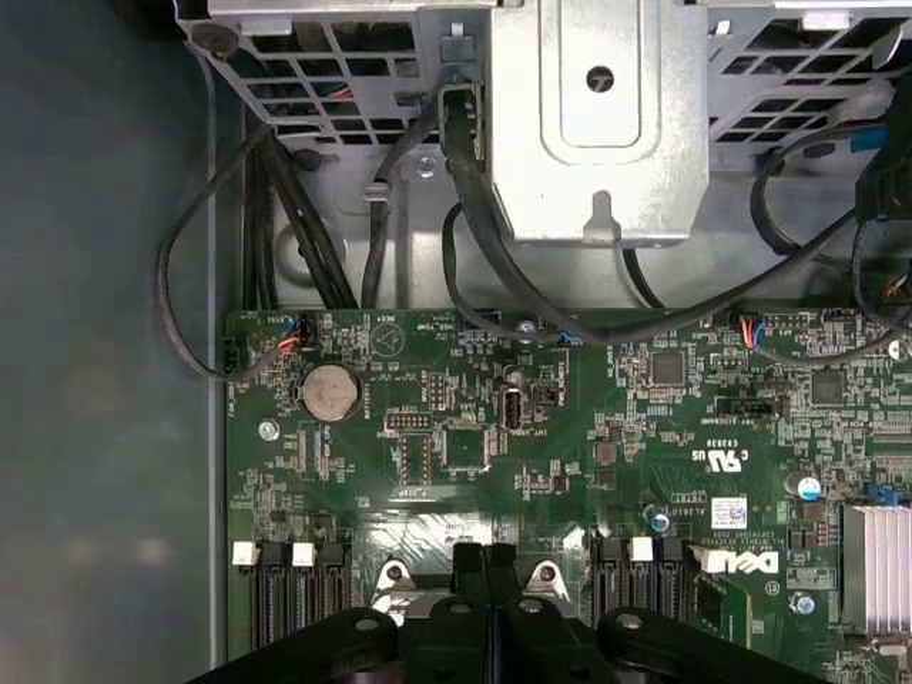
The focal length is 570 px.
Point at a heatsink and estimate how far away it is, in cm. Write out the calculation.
Location: (875, 530)
Edges: (877, 506), (877, 633)
Size in pixels = 633 − 506 = 127 px
True size ≈ 4.6 cm
Depth = focal length × true size / size in pixels = 570 × 4.6 / 127 = 20.6 cm
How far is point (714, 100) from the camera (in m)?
0.175
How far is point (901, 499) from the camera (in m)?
0.201
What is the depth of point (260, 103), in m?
0.176
